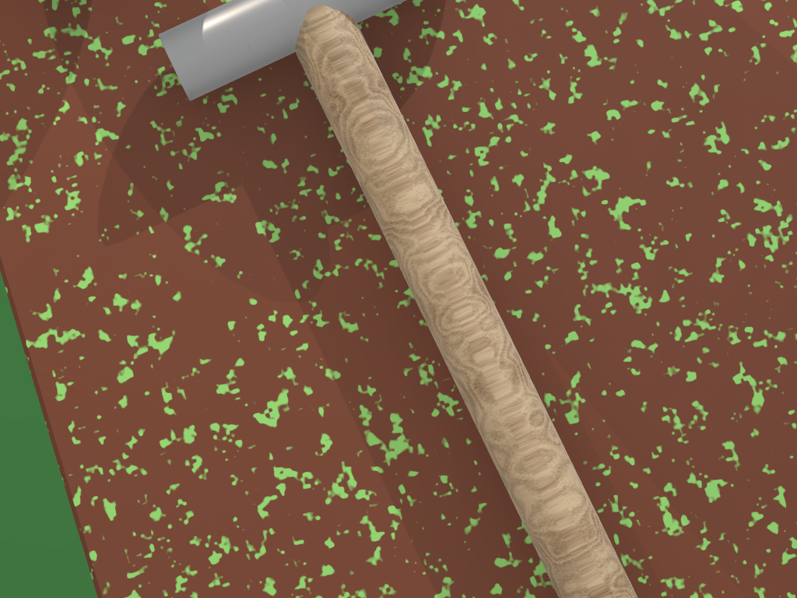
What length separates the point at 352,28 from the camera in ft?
2.013

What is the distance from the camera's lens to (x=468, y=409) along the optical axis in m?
0.603

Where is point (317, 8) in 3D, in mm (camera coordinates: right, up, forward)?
(-29, 104, 610)

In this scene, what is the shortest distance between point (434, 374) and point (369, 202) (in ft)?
0.221

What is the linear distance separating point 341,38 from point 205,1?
61 millimetres

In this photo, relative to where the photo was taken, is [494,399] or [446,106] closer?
[494,399]

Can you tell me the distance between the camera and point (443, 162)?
62.9cm

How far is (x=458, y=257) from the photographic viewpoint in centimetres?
60.1

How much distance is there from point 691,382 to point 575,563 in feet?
0.272

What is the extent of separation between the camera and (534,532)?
593 mm

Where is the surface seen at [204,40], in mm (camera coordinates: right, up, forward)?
(-70, 92, 608)

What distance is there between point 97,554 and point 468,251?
0.173 metres

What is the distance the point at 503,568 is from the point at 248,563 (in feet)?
0.302

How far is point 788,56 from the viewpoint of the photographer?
63.3 centimetres

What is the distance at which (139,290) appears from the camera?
623 millimetres

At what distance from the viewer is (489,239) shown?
625 millimetres

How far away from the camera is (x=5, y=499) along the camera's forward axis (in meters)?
1.521

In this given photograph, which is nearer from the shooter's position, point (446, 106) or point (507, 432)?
point (507, 432)

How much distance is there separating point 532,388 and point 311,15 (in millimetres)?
155

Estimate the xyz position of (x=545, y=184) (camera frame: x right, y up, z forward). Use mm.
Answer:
(55, 42, 628)
